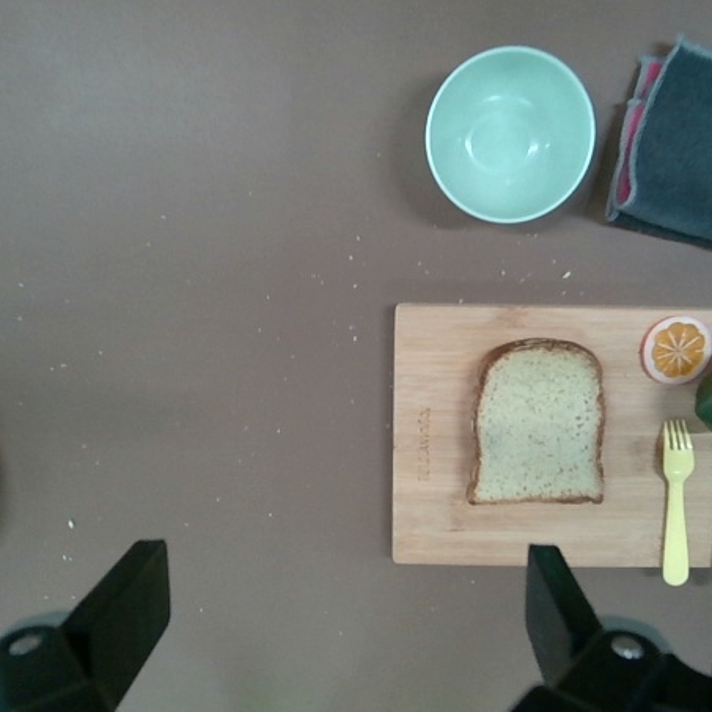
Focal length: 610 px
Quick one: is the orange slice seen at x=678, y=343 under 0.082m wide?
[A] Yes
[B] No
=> [A] Yes
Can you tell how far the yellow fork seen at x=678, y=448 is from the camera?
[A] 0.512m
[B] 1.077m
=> [A] 0.512m
